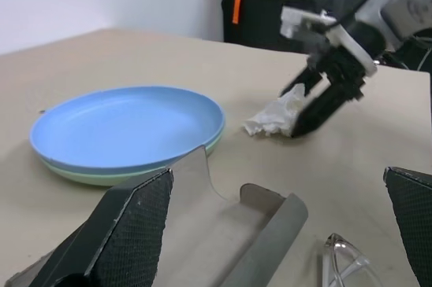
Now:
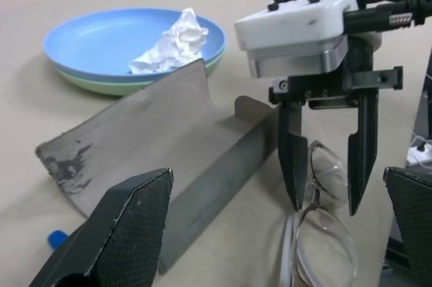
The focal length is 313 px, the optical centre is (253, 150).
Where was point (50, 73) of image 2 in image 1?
[36, 165]
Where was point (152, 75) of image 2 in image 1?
[147, 164]
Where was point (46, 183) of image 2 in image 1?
out of view
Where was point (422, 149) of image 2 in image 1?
hidden
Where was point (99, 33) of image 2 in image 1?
[91, 116]
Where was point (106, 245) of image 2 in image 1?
on the gripper
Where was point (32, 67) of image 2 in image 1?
[17, 156]
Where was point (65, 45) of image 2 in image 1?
[54, 132]
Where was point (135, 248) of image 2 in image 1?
on the gripper
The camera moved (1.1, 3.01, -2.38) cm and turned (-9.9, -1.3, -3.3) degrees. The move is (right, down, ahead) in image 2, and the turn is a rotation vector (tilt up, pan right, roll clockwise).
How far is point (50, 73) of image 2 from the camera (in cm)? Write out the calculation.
Match in image 1: (36, 165)
Lens distortion: small
With the camera's turn undone = (36, 165) rotated by (9.9, 1.3, 3.3) degrees = (45, 99)
Shift in y = 99 − 73 = 26 px
Pixels from centre = 99 − 150 = -51 px
Depth = (focal length × move down − pixels from centre × move ahead) / shift = (313 × 3.01 − (-51) × (-2.38)) / 26 = (942.13 − 121.38) / 26 = 820.75 / 26 = 31.6 cm
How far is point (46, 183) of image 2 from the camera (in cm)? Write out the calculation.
Match in image 1: out of view, so can't triangulate
Estimated depth ≈ 21.5 cm
